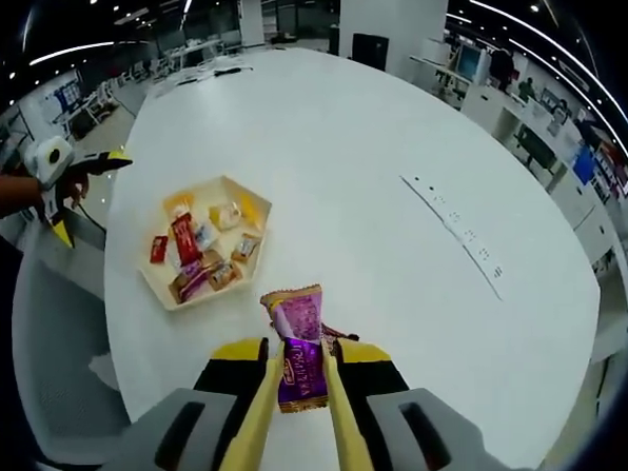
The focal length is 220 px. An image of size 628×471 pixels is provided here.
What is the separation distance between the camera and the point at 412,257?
29.7cm

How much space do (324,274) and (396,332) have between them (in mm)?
119

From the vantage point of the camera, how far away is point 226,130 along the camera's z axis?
48.3 centimetres

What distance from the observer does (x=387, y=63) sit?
1981mm

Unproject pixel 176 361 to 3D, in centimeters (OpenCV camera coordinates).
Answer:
(-16.9, 15.6, 20.4)

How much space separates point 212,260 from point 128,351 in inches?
7.68

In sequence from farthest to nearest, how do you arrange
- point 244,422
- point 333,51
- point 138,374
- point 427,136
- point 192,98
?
point 333,51 > point 192,98 > point 427,136 > point 138,374 > point 244,422

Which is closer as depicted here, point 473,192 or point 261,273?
point 261,273

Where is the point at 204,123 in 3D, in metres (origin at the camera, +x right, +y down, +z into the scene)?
(-0.301, -0.317, 0.515)

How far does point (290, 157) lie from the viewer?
413mm

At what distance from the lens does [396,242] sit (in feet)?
1.017

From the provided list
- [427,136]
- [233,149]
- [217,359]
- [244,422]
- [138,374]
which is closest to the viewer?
[244,422]

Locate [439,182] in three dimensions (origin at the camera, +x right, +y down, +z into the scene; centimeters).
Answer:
(25.7, -10.8, 39.3)

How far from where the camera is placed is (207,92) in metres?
0.692

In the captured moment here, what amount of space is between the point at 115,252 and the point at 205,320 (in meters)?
0.243

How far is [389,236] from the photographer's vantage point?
1.039ft

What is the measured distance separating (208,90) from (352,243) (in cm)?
88.3

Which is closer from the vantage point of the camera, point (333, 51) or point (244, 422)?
point (244, 422)

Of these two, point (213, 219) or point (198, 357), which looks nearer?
point (198, 357)

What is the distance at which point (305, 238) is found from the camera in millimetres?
310

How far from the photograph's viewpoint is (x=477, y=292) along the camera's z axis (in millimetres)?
265

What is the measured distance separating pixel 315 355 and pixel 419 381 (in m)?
0.182

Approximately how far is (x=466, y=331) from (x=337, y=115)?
21.83 inches
